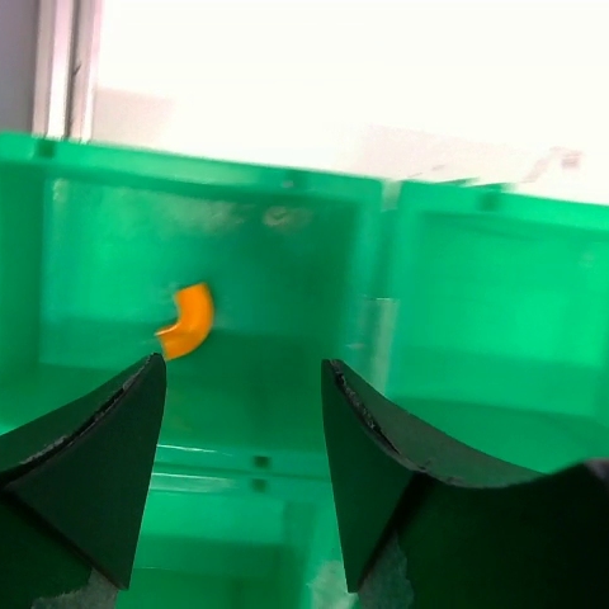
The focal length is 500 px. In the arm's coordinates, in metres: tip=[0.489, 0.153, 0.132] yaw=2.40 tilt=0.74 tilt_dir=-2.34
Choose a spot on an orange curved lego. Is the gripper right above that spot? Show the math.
Orange curved lego: at (189, 321)
Spot straight below the gripper: (246, 309)
Gap right in the image: about -0.029 m
Gap up in the image: about -0.006 m
Image right, in the arm's axes = (cos(yaw), sin(yaw)) = (cos(2.40), sin(2.40)) = (-0.737, 0.675)
Image up, in the arm's axes = (-sin(yaw), cos(yaw)) = (-0.675, -0.737)
Move = gap right * image right + gap up * image up = -0.029 * (-0.737, 0.675) + (-0.006) * (-0.675, -0.737) = (0.025, -0.015) m
Goal = tip + move = (0.489, 0.153) + (0.025, -0.015) = (0.514, 0.138) m
Distance to move = sqrt(0.025^2 + (-0.015)^2) = 0.029 m
Lined up (within 0.02 m)? 0.029 >= 0.02, so no
